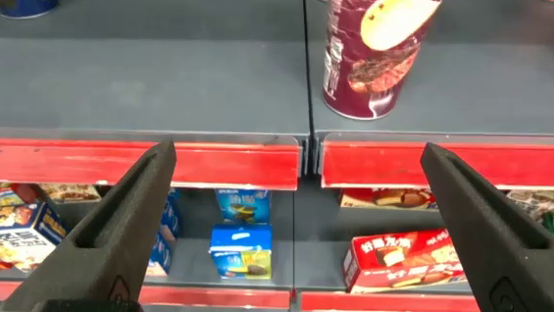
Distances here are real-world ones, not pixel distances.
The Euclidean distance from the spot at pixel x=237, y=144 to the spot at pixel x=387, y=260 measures 0.35m.
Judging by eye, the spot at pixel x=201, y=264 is 0.59m from the camera.
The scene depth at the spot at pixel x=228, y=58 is 0.35m.
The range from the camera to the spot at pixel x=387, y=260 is 0.49m.
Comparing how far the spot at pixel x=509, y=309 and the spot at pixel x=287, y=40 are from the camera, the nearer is the spot at pixel x=509, y=309.
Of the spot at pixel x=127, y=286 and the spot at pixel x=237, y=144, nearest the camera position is the spot at pixel x=127, y=286.
